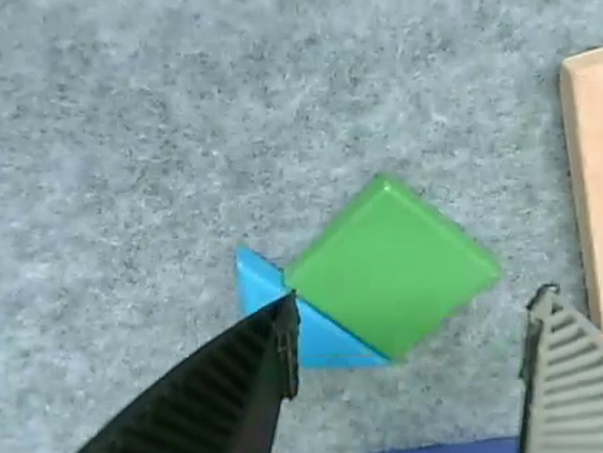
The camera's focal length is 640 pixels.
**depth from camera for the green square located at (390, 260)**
Maybe 14.2cm.

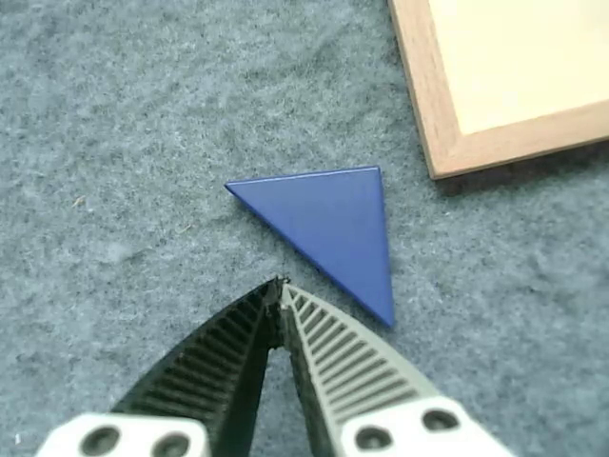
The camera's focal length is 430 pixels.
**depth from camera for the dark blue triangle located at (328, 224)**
Maybe 12.2cm.

